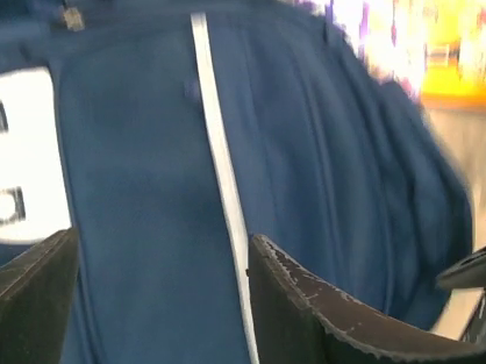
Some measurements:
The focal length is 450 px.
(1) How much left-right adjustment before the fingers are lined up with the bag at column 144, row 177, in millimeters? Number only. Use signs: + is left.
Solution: +17
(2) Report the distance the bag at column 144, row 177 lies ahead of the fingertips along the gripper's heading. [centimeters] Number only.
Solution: 9.9
